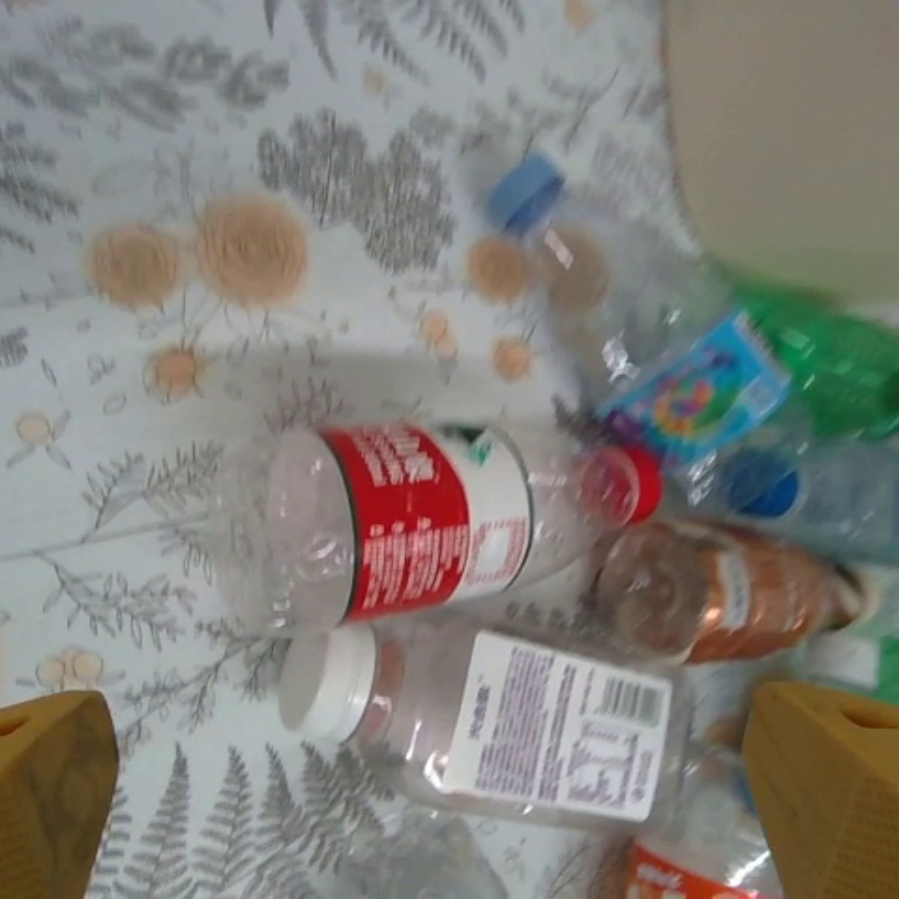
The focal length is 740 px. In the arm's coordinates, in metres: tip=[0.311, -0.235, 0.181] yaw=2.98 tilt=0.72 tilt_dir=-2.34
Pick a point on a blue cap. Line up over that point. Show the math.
Blue cap: pixel (529, 188)
Spot straight below the gripper: (199, 616)
Error right in the picture: about 0.117 m
Error up in the picture: about 0.163 m
Picture right, in the arm's axes = (cos(yaw), sin(yaw)) = (cos(2.98), sin(2.98)) = (-0.987, 0.161)
Picture up, in the arm's axes = (-sin(yaw), cos(yaw)) = (-0.161, -0.987)
Move = error right * picture right + error up * picture up = 0.117 * (-0.987, 0.161) + 0.163 * (-0.161, -0.987) = (-0.142, -0.142) m
Target = tip + move = (0.311, -0.235) + (-0.142, -0.142) = (0.169, -0.377) m
Length of the move = sqrt((-0.142)^2 + (-0.142)^2) = 0.201 m
Lined up to begin with (within 0.02 m)? 0.201 >= 0.02, so no
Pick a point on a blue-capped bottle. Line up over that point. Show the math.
Blue-capped bottle: pixel (675, 366)
Spot straight below the gripper: (199, 616)
Error right in the picture: about 0.167 m
Error up in the picture: about 0.090 m
Picture right, in the arm's axes = (cos(yaw), sin(yaw)) = (cos(2.98), sin(2.98)) = (-0.987, 0.161)
Picture up, in the arm's axes = (-sin(yaw), cos(yaw)) = (-0.161, -0.987)
Move = error right * picture right + error up * picture up = 0.167 * (-0.987, 0.161) + 0.090 * (-0.161, -0.987) = (-0.179, -0.062) m
Target = tip + move = (0.311, -0.235) + (-0.179, -0.062) = (0.132, -0.297) m
Length of the move = sqrt((-0.179)^2 + (-0.062)^2) = 0.189 m
Lined up to begin with (within 0.02 m)? 0.189 >= 0.02, so no
